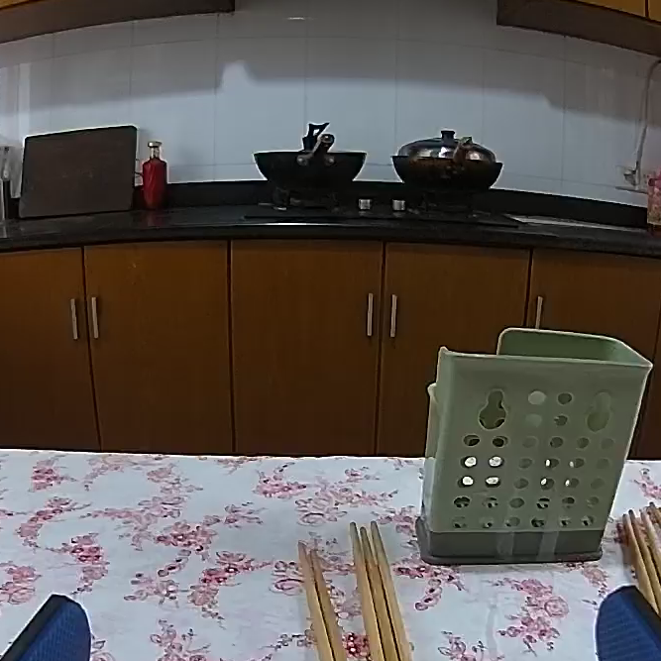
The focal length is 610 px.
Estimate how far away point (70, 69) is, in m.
1.699
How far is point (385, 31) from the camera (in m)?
1.720
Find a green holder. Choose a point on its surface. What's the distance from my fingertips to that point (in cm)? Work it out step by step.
Where the fingertips would meet: at (343, 581), depth ≈ 13.1 cm
Green holder: at (530, 461), depth ≈ 36.4 cm
Ahead = object depth - fingertip depth = 36.4 - 13.1 = 23.3 cm
Right of the fingertips ≈ 11.5 cm
Down from the fingertips ≈ -1.1 cm
Total distance = √(ahead² + right² + down²) = √(23.3² + 11.5² + (-1.1)²) = 26.0 cm
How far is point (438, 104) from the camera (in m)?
1.817
